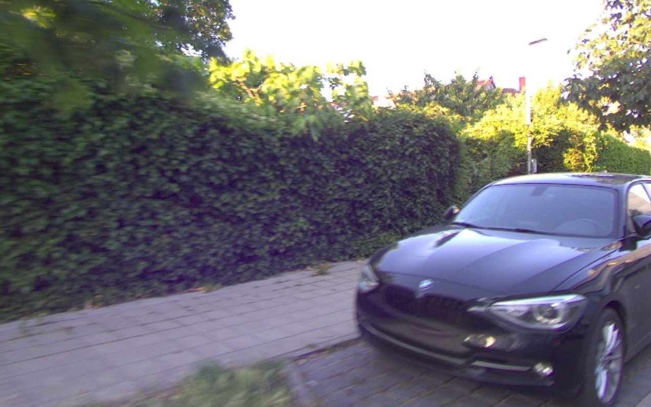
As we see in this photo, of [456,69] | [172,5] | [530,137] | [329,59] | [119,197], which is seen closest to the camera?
[172,5]

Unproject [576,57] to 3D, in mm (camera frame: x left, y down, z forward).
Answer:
(-4632, -2618, 9571)

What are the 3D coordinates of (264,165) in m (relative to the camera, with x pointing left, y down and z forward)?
(0.86, -0.52, 7.08)

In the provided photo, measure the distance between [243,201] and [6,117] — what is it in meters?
3.04

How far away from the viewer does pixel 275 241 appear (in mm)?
7292

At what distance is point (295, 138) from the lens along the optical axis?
7.27 meters

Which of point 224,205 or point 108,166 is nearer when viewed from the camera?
point 108,166

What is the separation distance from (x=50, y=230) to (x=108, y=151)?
3.20ft

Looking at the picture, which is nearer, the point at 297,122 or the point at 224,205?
the point at 224,205

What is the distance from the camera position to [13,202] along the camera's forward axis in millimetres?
4806

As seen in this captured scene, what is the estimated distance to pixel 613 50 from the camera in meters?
9.27

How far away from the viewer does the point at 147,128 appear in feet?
18.1

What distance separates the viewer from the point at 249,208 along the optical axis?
270 inches

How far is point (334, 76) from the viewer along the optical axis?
8868mm

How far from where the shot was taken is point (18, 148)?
15.5 feet

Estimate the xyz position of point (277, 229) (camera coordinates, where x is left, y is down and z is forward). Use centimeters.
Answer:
(69, 35, 730)

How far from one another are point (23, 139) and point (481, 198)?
175 inches

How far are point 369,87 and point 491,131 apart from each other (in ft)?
21.2

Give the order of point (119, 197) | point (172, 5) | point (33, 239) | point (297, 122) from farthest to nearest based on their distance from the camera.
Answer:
point (297, 122)
point (119, 197)
point (33, 239)
point (172, 5)

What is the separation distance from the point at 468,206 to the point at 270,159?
3.12m

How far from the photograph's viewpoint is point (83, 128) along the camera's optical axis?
198 inches

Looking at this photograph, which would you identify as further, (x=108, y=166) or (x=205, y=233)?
(x=205, y=233)

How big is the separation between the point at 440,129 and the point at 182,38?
790cm
